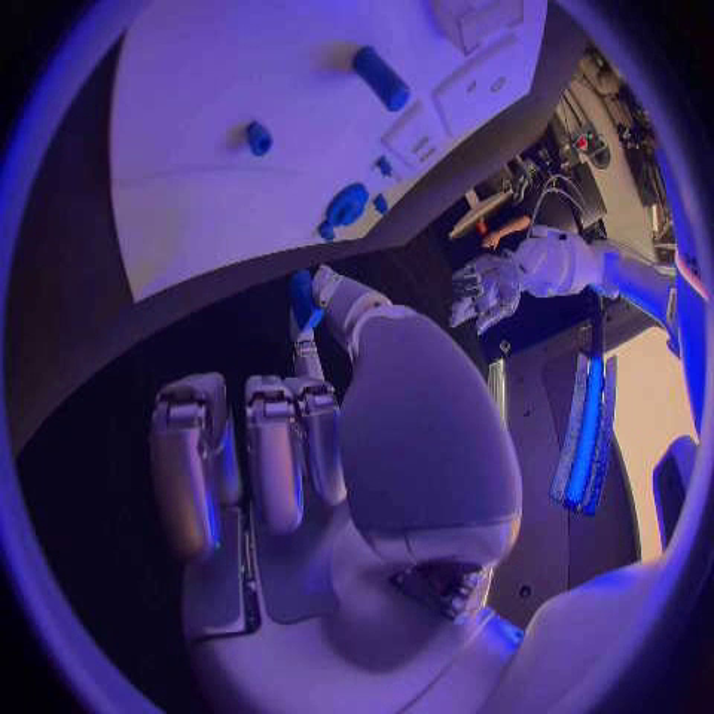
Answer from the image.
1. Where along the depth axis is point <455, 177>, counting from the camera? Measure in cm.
35.8
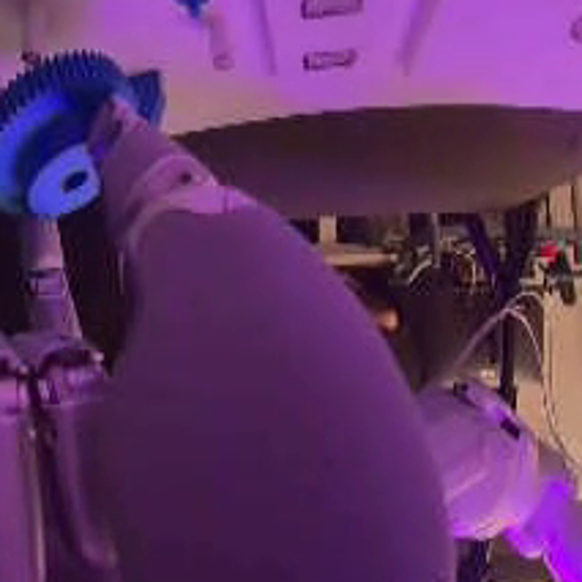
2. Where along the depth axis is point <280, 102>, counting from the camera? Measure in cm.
22.1
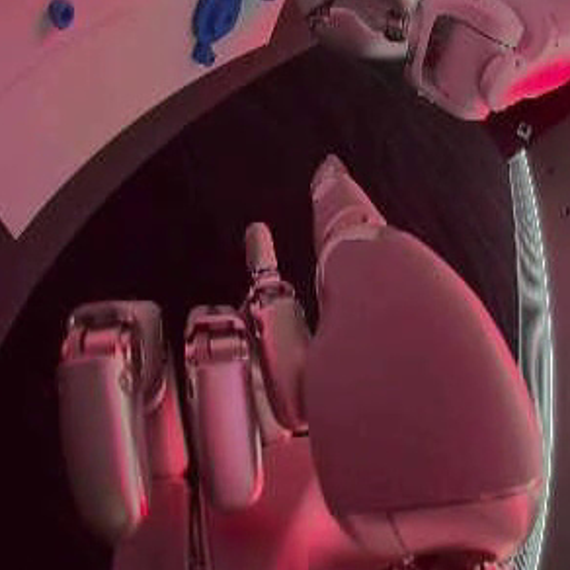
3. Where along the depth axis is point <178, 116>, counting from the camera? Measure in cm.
32.8
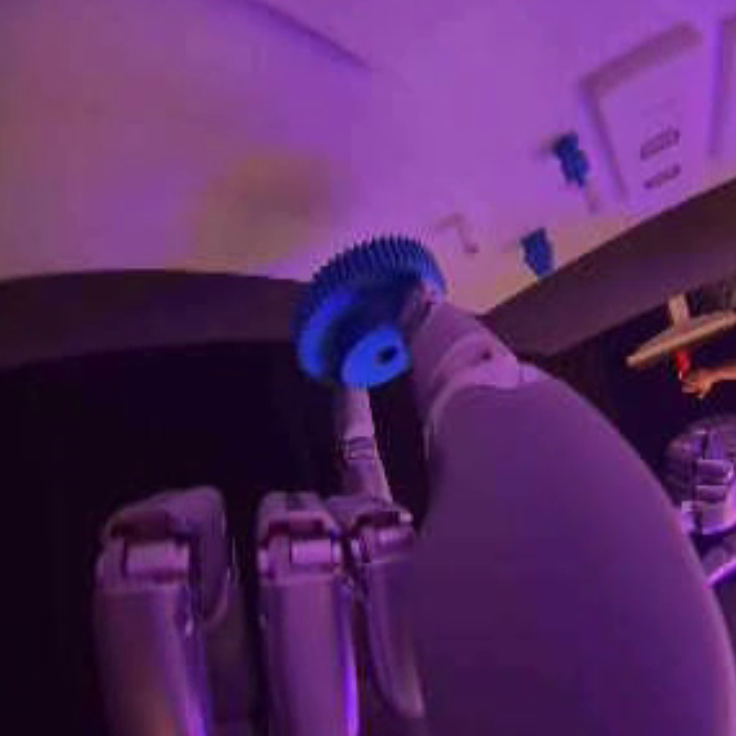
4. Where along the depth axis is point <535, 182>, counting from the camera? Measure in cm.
17.1
